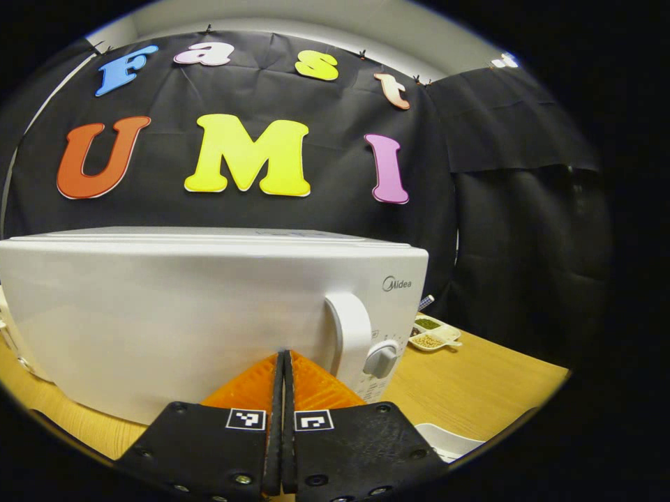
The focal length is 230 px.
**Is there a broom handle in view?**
nope

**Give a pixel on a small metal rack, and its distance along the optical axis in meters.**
I can't spot any small metal rack.

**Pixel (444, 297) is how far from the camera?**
Roughly 0.885 meters.

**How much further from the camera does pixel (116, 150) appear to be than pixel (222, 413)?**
By about 0.253 meters.

